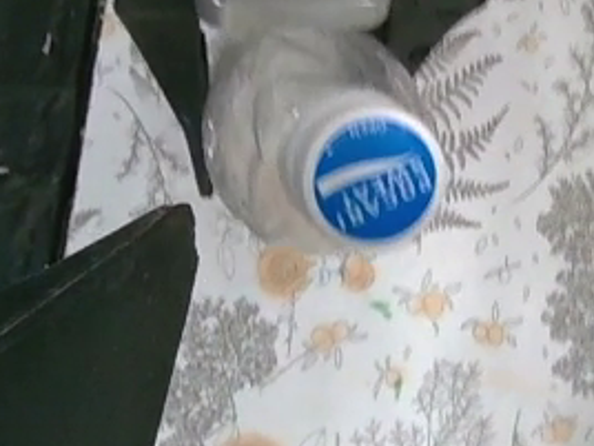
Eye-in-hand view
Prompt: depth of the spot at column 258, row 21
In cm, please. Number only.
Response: 18.1

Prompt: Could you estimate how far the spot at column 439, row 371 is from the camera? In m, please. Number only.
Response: 0.467

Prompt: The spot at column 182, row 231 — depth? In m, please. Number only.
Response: 0.148

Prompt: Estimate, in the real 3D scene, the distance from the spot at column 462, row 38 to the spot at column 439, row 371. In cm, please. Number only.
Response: 18.3

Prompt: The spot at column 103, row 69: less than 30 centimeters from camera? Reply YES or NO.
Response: NO

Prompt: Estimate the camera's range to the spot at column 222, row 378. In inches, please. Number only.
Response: 18.7

